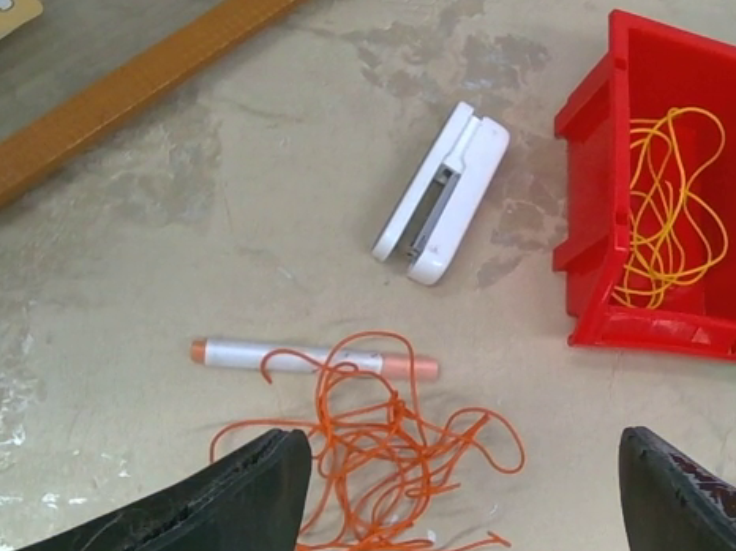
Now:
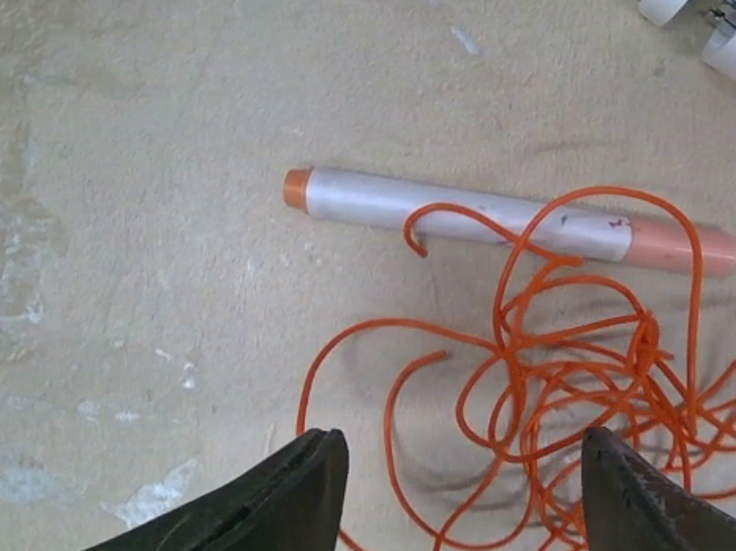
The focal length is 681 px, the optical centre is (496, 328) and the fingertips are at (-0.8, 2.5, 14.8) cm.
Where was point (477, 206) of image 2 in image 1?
[300, 349]
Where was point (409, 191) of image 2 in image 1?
[262, 346]
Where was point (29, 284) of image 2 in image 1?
[16, 421]
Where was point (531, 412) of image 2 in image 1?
[341, 466]
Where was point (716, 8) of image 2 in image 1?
[408, 252]
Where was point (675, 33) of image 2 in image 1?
[392, 265]
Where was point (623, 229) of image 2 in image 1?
[378, 358]
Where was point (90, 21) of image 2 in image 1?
[74, 271]
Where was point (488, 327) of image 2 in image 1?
[312, 416]
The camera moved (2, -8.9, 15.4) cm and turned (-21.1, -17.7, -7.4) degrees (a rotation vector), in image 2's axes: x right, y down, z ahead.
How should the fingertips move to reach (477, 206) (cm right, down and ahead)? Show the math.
Same point in image 1: (300, 349)
Lens distortion: small
Without the rotation = (300, 349) rotated by (21.1, 17.7, 7.4) degrees = (528, 79)
Disparity in y = 79 - 206 = -127 px
Pixels from centre = 79 - 328 = -249 px
Depth = (focal length × move down - pixels from centre × move ahead) / disparity = (681 × (-8.9) - (-249) × 15.4) / (-127) = (-6060.9 - (-3834.6)) / (-127) = -2226.3 / (-127) = 17.5 cm
Right of the camera = (x - centre x) × depth / focal length = (477 - 496) × 17.5 / 681 = -0.5 cm
Down from the camera = (y - centre y) × depth / focal length = (206 - 328) × 17.5 / 681 = -3.1 cm
Offset = (right, down, depth) - fingertips = (-0.5, -3.1, 17.5) - (-0.8, 2.5, 14.8) = (0.3, -5.6, 2.7) cm
Would the fingertips close on that exact spot? no
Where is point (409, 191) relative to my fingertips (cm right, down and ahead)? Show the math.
Same point in image 1: (262, 346)
Lens distortion: small
Without the rotation = (262, 346) rotated by (21.1, 17.7, 7.4) degrees = (491, 73)
Disparity in y = 73 - 191 = -118 px
Pixels from centre = 73 - 328 = -255 px
Depth = (focal length × move down - pixels from centre × move ahead) / disparity = (681 × (-8.9) - (-255) × 15.4) / (-118) = (-6060.9 - (-3927)) / (-118) = -2133.9 / (-118) = 18.1 cm
Right of the camera = (x - centre x) × depth / focal length = (409 - 496) × 18.1 / 681 = -2.3 cm
Down from the camera = (y - centre y) × depth / focal length = (191 - 328) × 18.1 / 681 = -3.6 cm
Offset = (right, down, depth) - fingertips = (-2.3, -3.6, 18.1) - (-0.8, 2.5, 14.8) = (-1.5, -6.1, 3.3) cm
Would the fingertips close on that exact spot? no
